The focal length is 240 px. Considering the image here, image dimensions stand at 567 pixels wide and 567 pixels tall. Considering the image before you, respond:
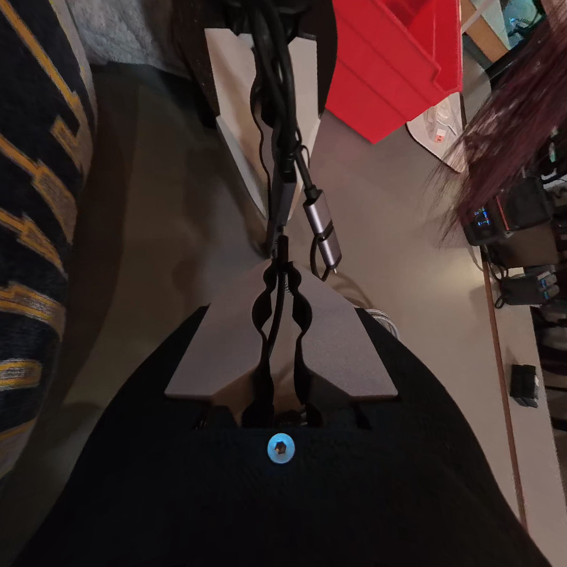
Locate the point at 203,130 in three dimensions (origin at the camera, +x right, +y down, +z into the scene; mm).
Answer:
(-71, -134, 209)

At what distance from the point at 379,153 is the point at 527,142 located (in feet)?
0.962

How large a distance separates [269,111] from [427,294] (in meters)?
0.297

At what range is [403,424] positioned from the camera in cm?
5.8

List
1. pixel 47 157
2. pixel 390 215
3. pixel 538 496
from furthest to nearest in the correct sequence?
pixel 538 496 → pixel 390 215 → pixel 47 157

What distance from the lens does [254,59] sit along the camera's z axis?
13.4 centimetres

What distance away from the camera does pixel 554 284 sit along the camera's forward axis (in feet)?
1.368

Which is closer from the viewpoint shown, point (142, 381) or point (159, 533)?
point (159, 533)

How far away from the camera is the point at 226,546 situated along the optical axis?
3.8 centimetres

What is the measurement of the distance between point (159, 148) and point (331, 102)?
208 mm

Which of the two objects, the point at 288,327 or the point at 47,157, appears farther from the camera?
the point at 288,327

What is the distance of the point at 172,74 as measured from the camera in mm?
205

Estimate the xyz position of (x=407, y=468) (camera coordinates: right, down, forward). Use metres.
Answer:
(0.025, 0.037, 0.047)

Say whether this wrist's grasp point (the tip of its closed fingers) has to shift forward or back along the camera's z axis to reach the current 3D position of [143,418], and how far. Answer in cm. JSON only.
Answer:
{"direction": "back", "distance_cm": 9.4}

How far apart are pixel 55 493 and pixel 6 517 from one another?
0.019 metres

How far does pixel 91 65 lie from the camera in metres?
0.176

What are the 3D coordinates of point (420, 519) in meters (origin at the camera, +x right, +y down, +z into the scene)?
(0.024, 0.041, 0.041)

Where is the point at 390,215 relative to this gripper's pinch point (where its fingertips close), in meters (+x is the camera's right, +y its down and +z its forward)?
(0.143, -0.077, 0.164)

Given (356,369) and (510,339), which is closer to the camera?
(356,369)

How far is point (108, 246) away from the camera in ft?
0.531

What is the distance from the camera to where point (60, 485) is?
5.19 inches

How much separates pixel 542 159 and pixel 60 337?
105.39 inches

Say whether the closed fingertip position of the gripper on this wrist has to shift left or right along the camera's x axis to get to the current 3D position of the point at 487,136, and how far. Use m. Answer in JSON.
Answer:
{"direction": "right", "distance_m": 0.071}

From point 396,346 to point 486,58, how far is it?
2.938ft

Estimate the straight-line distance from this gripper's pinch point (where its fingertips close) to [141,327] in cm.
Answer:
10.7

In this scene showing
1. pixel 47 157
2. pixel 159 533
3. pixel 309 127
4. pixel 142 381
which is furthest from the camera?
pixel 309 127

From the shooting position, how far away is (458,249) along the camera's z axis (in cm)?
38.9
